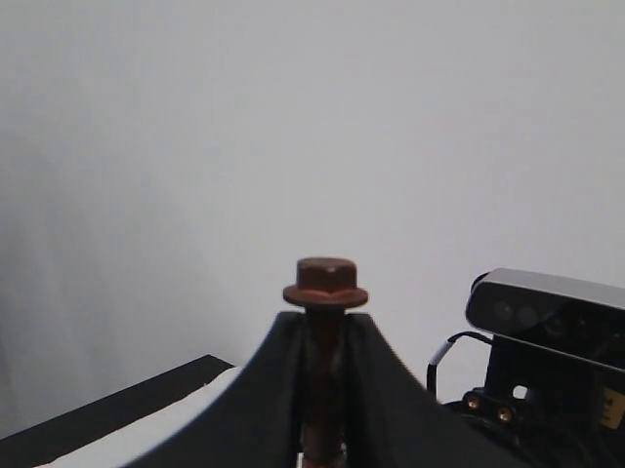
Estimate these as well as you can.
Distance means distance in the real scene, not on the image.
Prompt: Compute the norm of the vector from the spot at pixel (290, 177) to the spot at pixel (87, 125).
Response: ~45.9 cm

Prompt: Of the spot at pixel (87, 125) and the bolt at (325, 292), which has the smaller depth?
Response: The bolt at (325, 292)

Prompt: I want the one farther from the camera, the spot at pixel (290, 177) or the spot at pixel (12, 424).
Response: The spot at pixel (12, 424)

